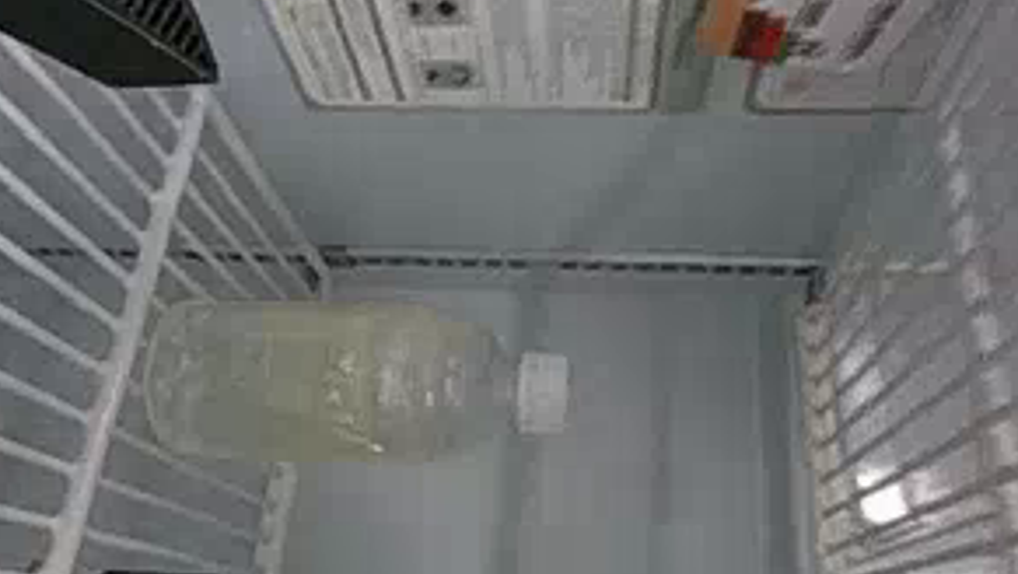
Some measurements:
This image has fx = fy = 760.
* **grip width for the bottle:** 55mm
